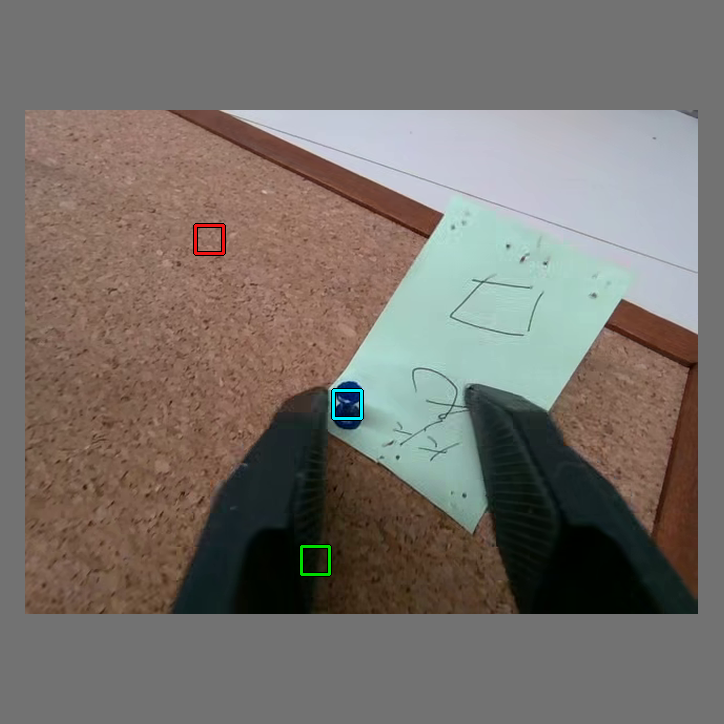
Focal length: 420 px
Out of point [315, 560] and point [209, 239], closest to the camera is point [315, 560].
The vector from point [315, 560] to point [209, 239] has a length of 0.117 meters.
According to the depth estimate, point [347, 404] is 0.099 meters from the camera.
